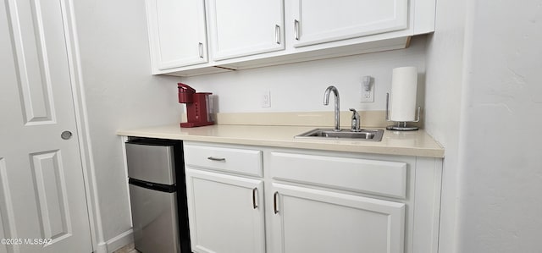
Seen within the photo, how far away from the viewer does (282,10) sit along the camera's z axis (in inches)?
48.9

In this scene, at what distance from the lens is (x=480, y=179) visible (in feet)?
1.70

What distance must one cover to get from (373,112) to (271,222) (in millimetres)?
845

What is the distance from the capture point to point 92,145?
149 centimetres

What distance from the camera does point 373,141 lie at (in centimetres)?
90

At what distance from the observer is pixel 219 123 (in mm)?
1906

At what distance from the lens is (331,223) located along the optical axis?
0.94 m

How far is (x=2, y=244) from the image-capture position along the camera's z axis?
1.23m

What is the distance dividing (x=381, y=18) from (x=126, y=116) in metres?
1.72

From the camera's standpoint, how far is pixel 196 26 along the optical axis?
154 centimetres

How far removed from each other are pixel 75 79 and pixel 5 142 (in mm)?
469

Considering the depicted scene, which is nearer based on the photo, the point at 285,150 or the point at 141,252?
the point at 285,150

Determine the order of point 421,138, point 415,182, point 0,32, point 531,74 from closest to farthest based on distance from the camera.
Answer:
point 531,74, point 415,182, point 421,138, point 0,32

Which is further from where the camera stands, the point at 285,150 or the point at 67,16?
the point at 67,16

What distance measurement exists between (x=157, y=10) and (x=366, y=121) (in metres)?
1.68

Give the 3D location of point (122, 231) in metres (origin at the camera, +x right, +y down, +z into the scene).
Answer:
(-1.07, 0.76, 1.66)

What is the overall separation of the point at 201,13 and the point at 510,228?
66.8 inches

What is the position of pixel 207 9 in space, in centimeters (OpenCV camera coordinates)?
(-41, -76, 150)

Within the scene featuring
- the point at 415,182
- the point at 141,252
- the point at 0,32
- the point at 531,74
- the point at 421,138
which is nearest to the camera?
the point at 531,74

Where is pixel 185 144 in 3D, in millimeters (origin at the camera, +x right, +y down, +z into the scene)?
(-485, 101, 1310)

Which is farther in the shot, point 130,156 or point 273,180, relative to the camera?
point 130,156

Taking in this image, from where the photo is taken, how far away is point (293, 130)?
137cm

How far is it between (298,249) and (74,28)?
1.79m
